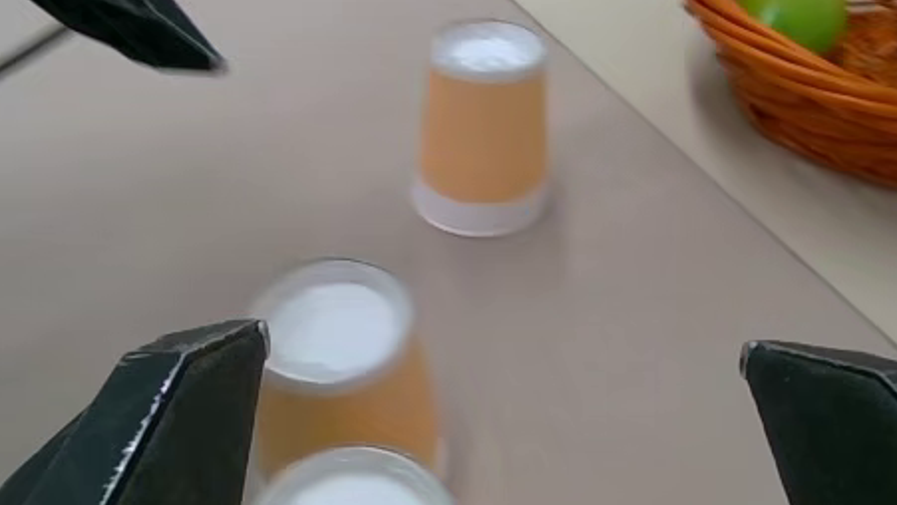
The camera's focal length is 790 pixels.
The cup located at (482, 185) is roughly 57 mm across.
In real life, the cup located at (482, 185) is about 98 mm long.
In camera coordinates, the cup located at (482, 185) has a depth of 371 mm.
